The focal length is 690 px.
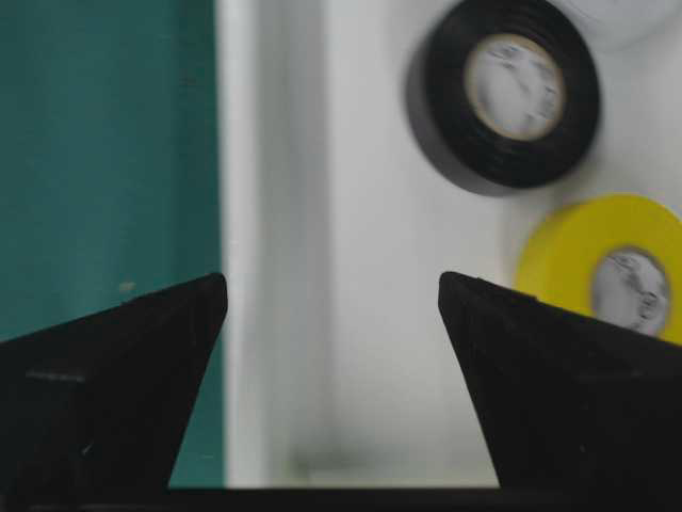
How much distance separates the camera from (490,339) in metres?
0.124

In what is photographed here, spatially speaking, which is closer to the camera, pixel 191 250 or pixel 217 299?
pixel 217 299

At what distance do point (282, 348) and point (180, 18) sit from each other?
116mm

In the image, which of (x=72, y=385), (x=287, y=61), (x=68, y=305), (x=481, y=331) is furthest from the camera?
(x=287, y=61)

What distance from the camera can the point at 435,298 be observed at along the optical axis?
0.821ft

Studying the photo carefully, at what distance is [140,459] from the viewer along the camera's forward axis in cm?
11.9

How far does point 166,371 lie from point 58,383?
38mm

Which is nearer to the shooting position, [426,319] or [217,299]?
[217,299]

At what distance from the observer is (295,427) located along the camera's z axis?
22.8 cm

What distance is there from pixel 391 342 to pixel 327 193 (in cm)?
5.7

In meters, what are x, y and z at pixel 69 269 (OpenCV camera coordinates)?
(-0.084, 0.001, 0.218)

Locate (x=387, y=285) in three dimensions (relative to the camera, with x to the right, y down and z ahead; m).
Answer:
(0.018, 0.007, 0.245)

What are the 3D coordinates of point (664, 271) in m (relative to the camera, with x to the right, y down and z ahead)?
(0.122, 0.002, 0.259)

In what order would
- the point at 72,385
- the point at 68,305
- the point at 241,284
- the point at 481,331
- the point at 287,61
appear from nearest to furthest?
the point at 72,385 < the point at 481,331 < the point at 241,284 < the point at 68,305 < the point at 287,61

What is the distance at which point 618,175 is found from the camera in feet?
0.907

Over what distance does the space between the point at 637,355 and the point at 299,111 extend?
170 mm

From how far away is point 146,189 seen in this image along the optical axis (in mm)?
226

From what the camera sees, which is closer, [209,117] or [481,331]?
[481,331]

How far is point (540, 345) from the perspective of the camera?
10.0cm

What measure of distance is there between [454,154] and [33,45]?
0.462ft

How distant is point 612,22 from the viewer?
28.0 centimetres

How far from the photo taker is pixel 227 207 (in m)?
0.193

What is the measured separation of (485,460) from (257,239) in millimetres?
124
